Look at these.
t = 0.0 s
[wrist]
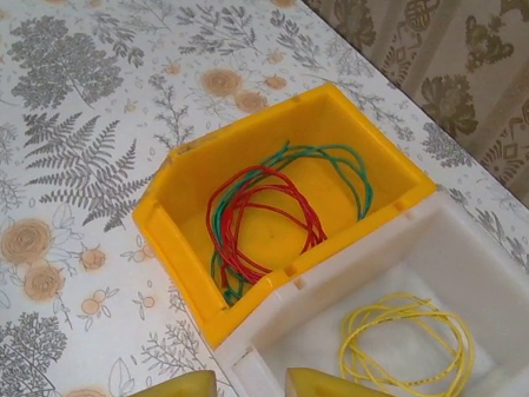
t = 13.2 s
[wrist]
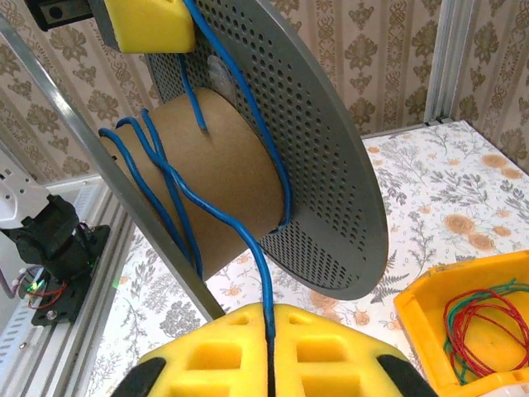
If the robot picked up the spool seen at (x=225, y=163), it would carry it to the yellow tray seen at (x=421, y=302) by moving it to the right in the frame.
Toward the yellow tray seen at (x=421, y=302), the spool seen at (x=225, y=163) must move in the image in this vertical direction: down.
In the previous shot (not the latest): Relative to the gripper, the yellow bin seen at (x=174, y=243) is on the left.
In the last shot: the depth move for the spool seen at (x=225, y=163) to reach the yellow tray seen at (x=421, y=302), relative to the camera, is farther
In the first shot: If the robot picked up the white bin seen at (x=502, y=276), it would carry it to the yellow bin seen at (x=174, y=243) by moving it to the left in the frame.
